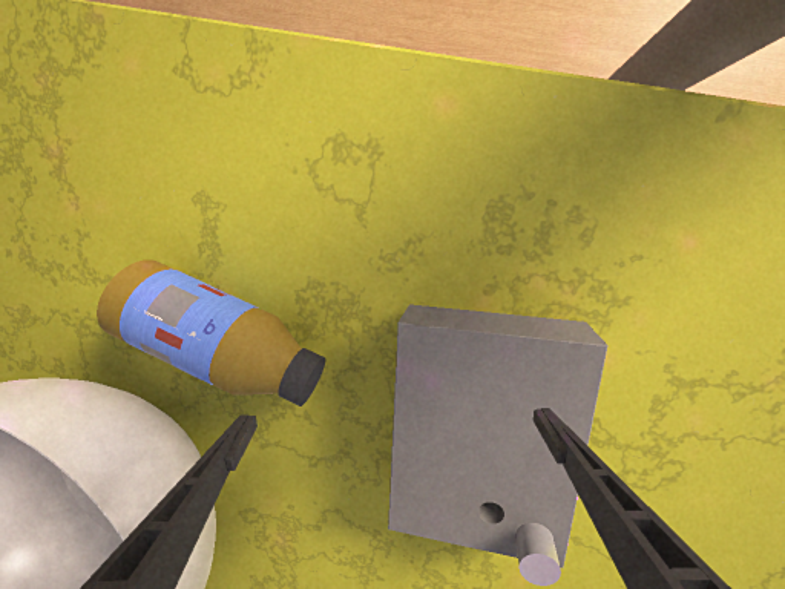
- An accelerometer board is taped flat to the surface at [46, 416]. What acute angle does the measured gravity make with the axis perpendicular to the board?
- 86°
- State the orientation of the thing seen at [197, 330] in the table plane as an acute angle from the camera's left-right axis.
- 21°
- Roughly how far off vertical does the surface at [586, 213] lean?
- 90°
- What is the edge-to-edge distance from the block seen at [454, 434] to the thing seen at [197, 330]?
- 0.04m
